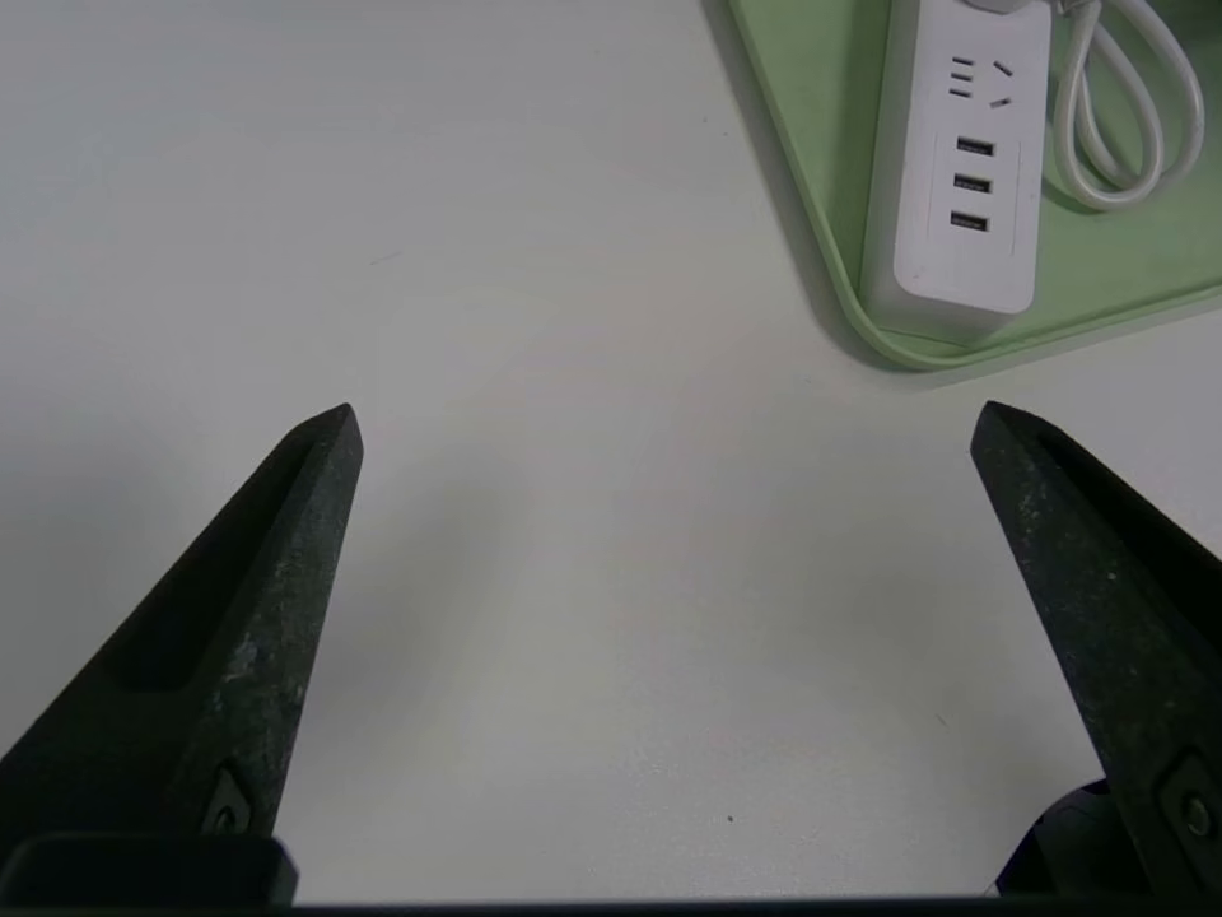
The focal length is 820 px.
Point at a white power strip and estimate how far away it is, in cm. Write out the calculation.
Position in the image: (948, 259)
Opposite edges: (875, 163), (1040, 174)
Size in pixels = sqrt((1040 - 875)^2 + (174 - 163)^2) = 165 px
Physical size: about 5.4 cm
Distance from the camera = focal length * physical size / size in pixels = 820 * 5.4 / 165 = 26.8 cm
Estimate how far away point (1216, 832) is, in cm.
7.4
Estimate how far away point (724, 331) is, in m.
0.292
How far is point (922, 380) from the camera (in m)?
0.293
